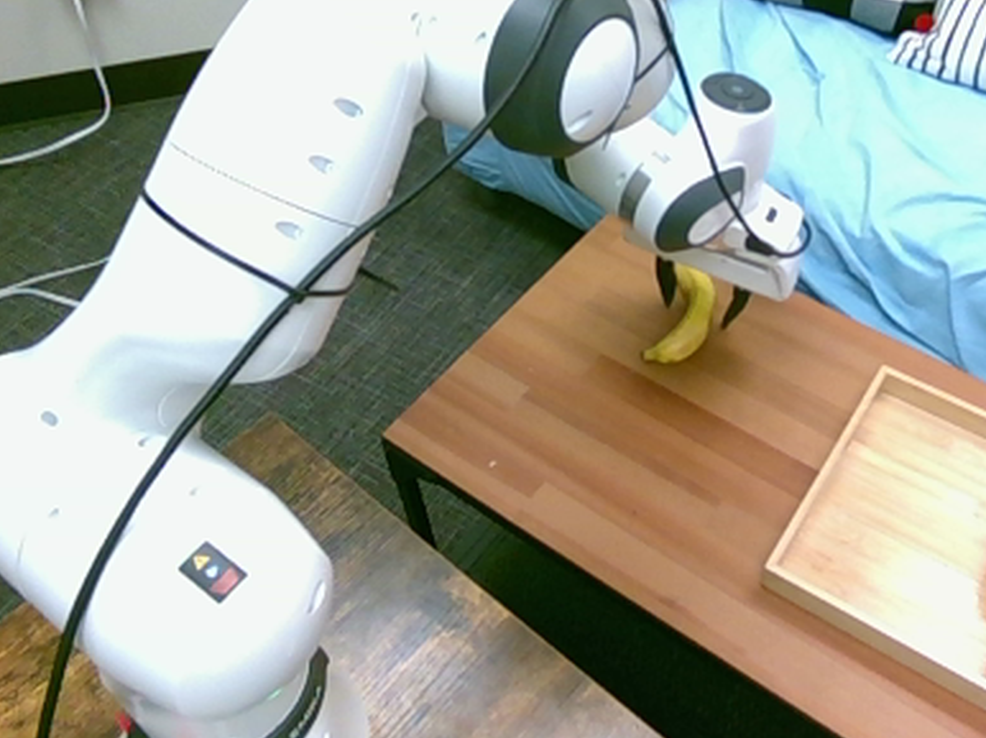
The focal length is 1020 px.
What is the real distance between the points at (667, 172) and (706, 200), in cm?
4.4
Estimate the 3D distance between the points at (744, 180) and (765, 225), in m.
0.108
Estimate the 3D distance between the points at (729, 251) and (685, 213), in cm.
20.0
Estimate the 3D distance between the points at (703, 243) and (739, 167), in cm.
7.9
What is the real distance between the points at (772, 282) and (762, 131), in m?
0.219
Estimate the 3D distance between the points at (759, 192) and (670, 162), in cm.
13.8
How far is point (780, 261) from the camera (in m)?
1.072
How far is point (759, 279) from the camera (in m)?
1.120
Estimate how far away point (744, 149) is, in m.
0.949
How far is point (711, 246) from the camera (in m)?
0.970
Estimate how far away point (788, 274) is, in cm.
108.5
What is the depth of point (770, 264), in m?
1.097
